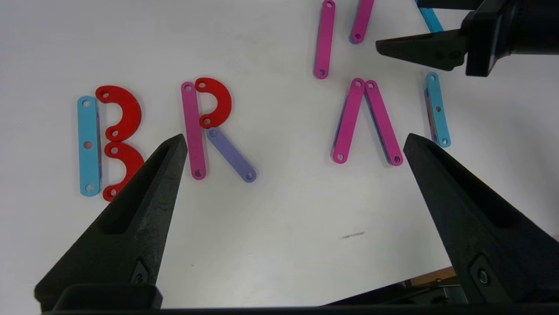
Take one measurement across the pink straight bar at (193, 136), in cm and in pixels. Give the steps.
Physical span ≈ 13.1 cm
Endpoints: (187, 81), (199, 179)
Apparent span = √((199 - 187)² + (179 - 81)²) = 99 px
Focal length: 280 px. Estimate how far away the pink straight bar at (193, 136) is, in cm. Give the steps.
Depth = focal length · physical span / apparent span = 280 · 13.1 / 99 = 37.1 cm
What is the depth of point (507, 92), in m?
0.47
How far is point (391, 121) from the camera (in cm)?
42.1
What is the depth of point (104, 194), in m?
0.33
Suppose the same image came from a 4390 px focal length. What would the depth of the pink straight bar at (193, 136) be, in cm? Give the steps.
Depth = focal length · physical span / apparent span = 4390 · 13.1 / 99 = 580.9 cm
